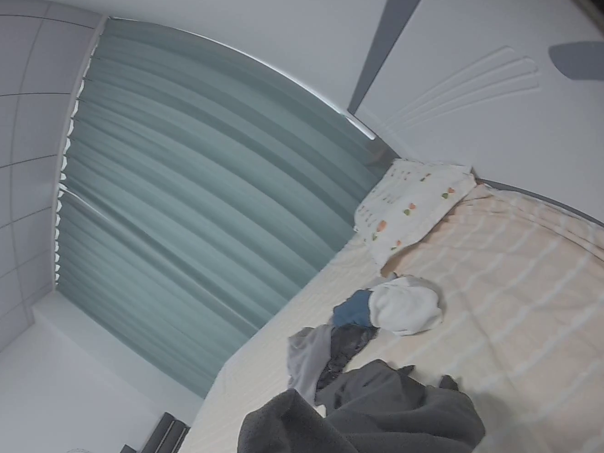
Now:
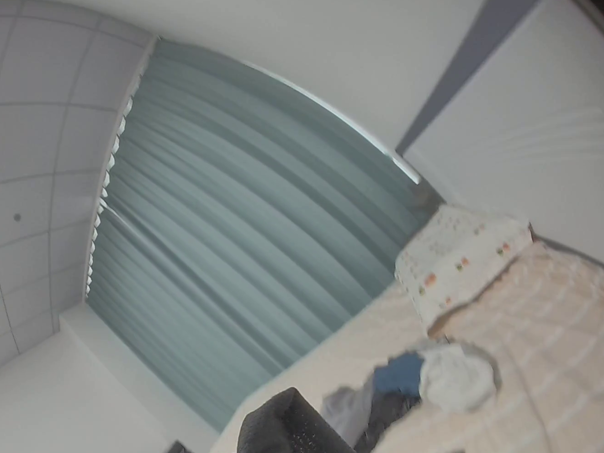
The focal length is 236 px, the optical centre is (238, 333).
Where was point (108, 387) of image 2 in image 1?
[91, 371]
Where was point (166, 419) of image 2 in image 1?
[152, 394]
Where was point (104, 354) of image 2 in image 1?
[83, 339]
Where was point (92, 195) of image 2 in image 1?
[51, 181]
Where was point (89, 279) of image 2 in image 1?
[57, 266]
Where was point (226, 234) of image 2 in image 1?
[190, 204]
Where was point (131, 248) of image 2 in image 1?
[97, 229]
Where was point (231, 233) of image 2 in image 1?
[194, 202]
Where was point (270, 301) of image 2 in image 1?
[239, 265]
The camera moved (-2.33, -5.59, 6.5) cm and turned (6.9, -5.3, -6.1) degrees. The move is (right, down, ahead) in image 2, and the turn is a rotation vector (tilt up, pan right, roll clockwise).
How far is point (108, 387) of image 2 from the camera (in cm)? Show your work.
In image 1: (91, 371)
Lens distortion: too large to triangulate
Depth by eye ≈ 300.5 cm
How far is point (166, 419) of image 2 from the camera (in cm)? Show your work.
In image 1: (152, 394)
Lens distortion: small
Without the rotation = (152, 394) rotated by (-6.9, 5.3, 6.1) degrees = (166, 414)
Parallax in y = 414 - 419 = -5 px, too small to triangulate
Depth by eye ≈ 294.1 cm
